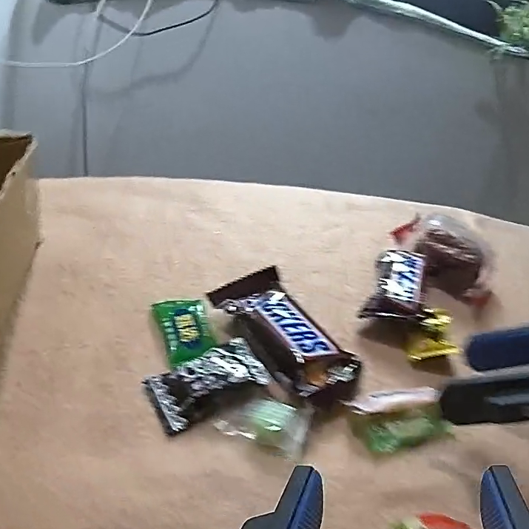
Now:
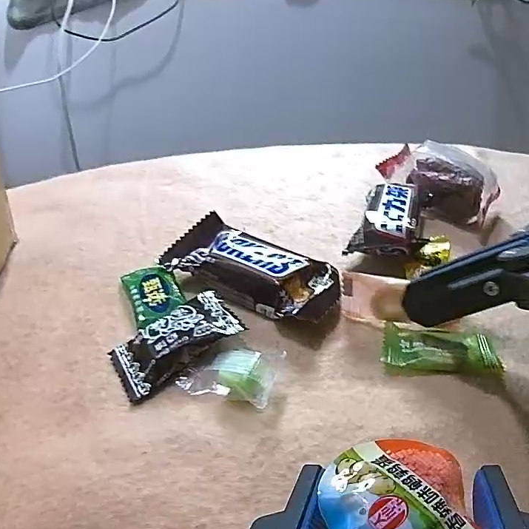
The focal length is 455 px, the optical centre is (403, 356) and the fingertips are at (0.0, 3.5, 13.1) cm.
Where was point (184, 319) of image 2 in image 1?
[219, 363]
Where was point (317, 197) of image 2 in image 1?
[332, 251]
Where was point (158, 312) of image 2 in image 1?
[191, 349]
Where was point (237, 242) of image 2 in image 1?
[279, 306]
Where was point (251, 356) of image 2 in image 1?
[281, 407]
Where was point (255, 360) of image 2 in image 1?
[284, 412]
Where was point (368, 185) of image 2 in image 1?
[379, 246]
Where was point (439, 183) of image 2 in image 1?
[446, 257]
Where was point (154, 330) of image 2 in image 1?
[190, 368]
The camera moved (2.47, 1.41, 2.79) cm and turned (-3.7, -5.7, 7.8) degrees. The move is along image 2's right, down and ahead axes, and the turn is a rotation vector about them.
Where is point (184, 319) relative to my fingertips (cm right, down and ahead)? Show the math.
Same point in image 1: (219, 363)
Lens distortion: too large to triangulate
Depth by eye ≈ 15.6 cm
Right of the camera ≈ -8.2 cm
Down from the camera ≈ -1.4 cm
From the fingertips = (right, down, depth) − fingertips = (-8.2, -1.4, 15.6) − (0.0, 3.5, 13.1) = (-8.2, -4.9, 2.5) cm
If I closed now, would that point be between the fingertips? no
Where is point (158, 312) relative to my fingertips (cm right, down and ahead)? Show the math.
Same point in image 1: (191, 349)
Lens distortion: too large to triangulate
Depth by eye ≈ 16.6 cm
Right of the camera ≈ -10.0 cm
Down from the camera ≈ -1.8 cm
From the fingertips = (right, down, depth) − fingertips = (-10.0, -1.8, 16.6) − (0.0, 3.5, 13.1) = (-10.0, -5.3, 3.5) cm
If I closed now, would that point be between the fingertips? no
